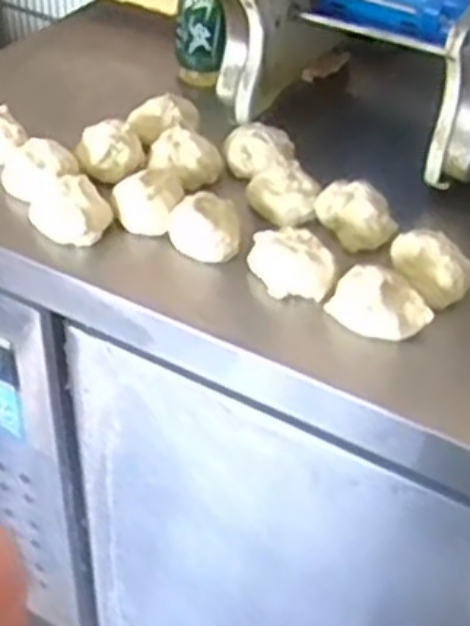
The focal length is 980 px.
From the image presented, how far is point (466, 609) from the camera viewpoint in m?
0.851

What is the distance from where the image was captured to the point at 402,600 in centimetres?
89.2

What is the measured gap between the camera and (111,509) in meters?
1.075

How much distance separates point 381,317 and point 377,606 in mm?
287

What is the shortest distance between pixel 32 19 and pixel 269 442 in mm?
1231

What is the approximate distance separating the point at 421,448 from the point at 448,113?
0.326 metres

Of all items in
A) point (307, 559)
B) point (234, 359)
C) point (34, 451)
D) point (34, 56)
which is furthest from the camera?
point (34, 56)

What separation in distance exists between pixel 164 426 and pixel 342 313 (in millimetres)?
221

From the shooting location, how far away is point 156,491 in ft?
3.308

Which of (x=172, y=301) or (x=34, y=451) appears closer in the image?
(x=172, y=301)

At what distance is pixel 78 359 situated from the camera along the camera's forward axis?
953mm

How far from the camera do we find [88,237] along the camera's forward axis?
88.9 cm

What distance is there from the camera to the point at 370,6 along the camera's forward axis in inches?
39.44

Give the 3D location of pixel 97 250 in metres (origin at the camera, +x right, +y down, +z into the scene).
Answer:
(-0.126, -0.058, 0.902)

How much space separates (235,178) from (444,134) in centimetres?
21.4

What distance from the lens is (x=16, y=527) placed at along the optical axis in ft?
3.977

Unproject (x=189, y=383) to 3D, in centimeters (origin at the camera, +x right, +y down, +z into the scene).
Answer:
(-4.0, 6.1, 88.0)

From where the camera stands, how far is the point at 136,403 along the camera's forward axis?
943mm

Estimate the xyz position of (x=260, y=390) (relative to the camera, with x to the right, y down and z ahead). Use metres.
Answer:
(0.022, 0.063, 0.826)

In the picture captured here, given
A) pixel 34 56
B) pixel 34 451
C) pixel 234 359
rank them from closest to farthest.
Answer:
pixel 234 359 → pixel 34 451 → pixel 34 56

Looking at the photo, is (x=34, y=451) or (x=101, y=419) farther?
(x=34, y=451)

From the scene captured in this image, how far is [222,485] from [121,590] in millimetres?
292

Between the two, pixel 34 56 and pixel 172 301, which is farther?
pixel 34 56
